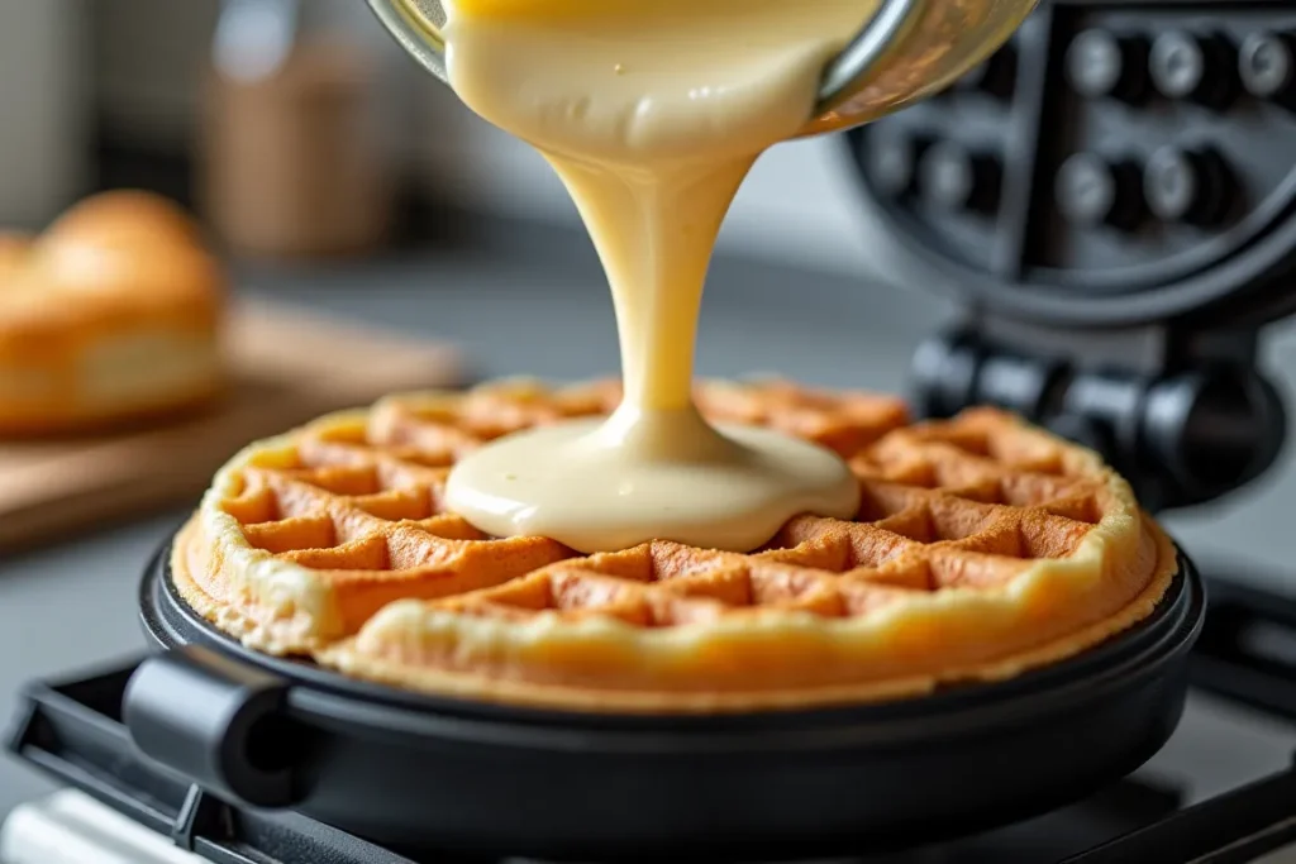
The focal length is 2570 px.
**Question:** What is the longest dimension of the golden brown waffle @ (670, 615)? Round it. Tell me briefly.
**Answer:** I'd put the golden brown waffle @ (670, 615) at 7 inches.

**Question:** Tell me how far it is between the waffle maker hinge @ (1120, 397) and the golden brown waffle @ (670, 615). Round it. Tell me briefly.
**Answer:** ~7 inches

